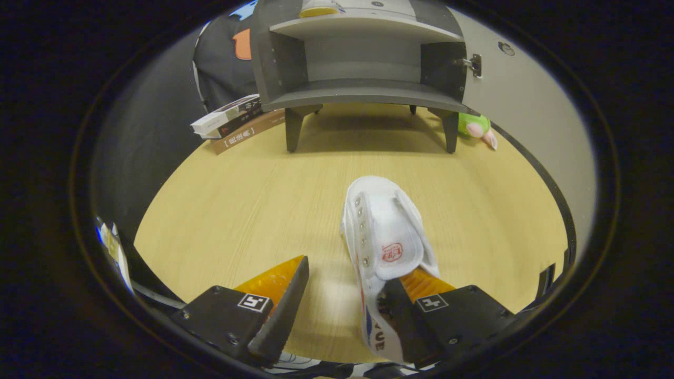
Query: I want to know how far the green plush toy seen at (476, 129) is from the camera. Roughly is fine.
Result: roughly 31 cm
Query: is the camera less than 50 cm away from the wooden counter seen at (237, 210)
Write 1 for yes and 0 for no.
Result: 1
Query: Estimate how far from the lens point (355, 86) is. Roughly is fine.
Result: roughly 28 cm
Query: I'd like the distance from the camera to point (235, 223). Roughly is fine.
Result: roughly 22 cm
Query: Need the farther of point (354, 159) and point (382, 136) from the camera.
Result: point (382, 136)
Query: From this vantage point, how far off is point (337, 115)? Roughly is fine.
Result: roughly 50 cm
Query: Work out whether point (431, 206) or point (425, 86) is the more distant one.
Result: point (425, 86)
